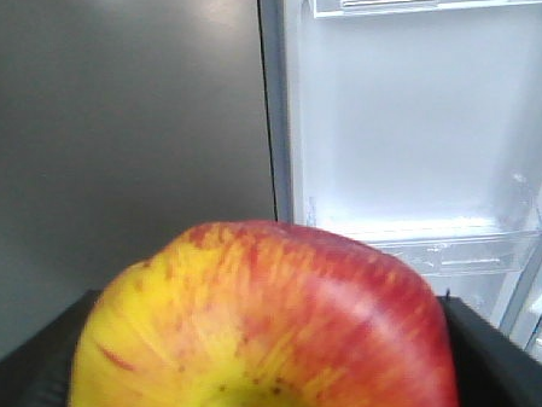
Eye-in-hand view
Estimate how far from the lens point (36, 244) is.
1778mm

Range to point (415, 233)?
778mm

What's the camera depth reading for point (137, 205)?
1849mm

